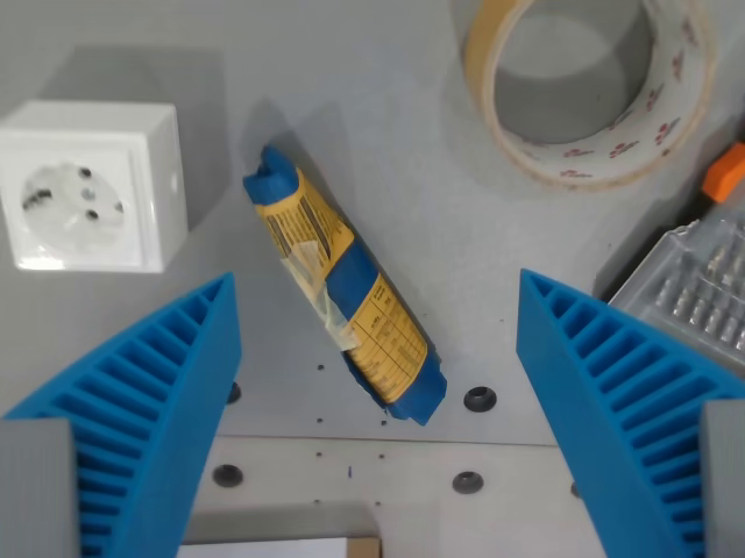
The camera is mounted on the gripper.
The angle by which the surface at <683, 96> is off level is 88 deg.
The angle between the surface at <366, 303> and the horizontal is 50 deg.
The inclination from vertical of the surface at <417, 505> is 90 deg.
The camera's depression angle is 63 deg.
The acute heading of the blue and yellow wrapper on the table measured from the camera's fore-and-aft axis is 30 deg.
